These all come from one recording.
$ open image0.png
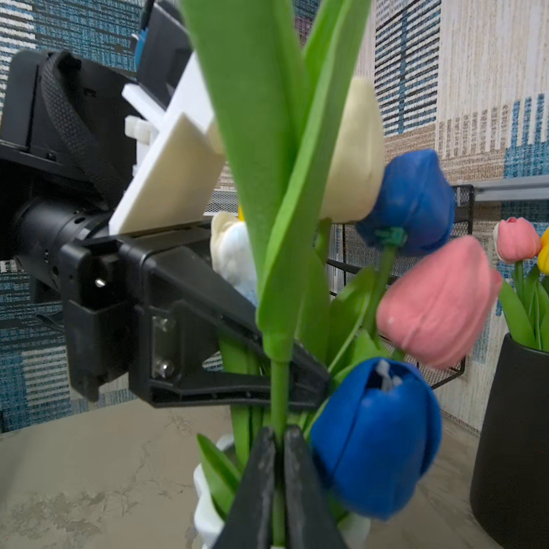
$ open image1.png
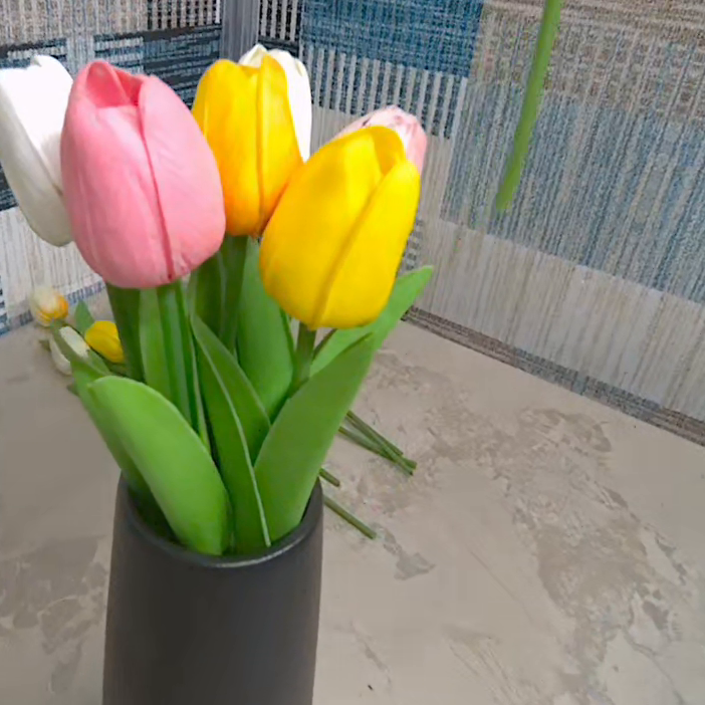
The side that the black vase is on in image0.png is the right.
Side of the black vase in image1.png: left.
